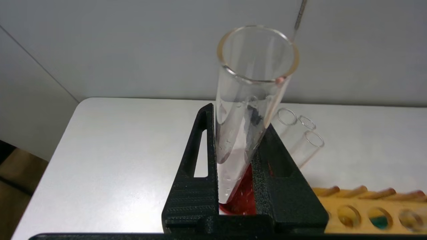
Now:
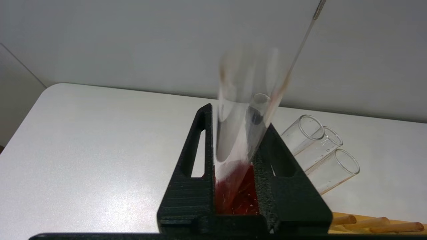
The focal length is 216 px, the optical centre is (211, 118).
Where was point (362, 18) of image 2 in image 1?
[334, 25]
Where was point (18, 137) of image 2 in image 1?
[61, 144]
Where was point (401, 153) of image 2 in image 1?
[389, 135]
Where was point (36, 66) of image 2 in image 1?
[70, 85]
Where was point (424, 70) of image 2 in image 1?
[398, 62]
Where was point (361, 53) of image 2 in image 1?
[340, 52]
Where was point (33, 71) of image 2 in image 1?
[67, 89]
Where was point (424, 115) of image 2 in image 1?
[409, 100]
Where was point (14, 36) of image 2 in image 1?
[54, 63]
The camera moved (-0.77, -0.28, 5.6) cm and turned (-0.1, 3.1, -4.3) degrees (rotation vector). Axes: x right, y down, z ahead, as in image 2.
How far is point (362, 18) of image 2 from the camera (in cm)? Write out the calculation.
Match in image 1: (334, 25)
Lens distortion: small
With the camera's turn undone = (334, 25) rotated by (0.1, -3.1, 4.3) degrees = (325, 36)
Disparity in x = 325 - 362 = -37 px
Pixels from centre = 325 - 211 = 114 px
Depth = (focal length × move right - pixels from centre × move ahead) / disparity = (216 × (-0.77) - 114 × 5.6) / (-37) = (-166.32 - 638.4) / (-37) = -804.72 / (-37) = 21.7 cm
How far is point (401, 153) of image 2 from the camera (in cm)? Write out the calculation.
Match in image 1: (389, 135)
Lens distortion: small
With the camera's turn undone = (389, 135) rotated by (0.1, -3.1, 4.3) degrees = (369, 146)
Disparity in x = 369 - 401 = -32 px
Pixels from centre = 369 - 211 = 158 px
Depth = (focal length × move right - pixels from centre × move ahead) / disparity = (216 × (-0.77) - 158 × 5.6) / (-32) = (-166.32 - 884.8) / (-32) = -1051.12 / (-32) = 32.8 cm
